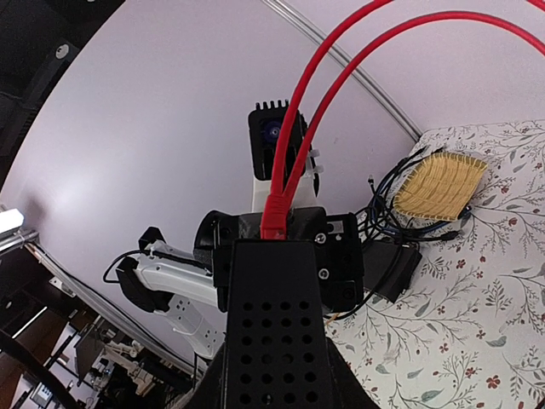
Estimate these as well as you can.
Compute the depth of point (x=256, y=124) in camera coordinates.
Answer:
That's 0.185 meters.
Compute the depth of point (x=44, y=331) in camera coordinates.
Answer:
That's 3.364 meters.
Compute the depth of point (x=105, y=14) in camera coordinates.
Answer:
That's 2.243 meters.
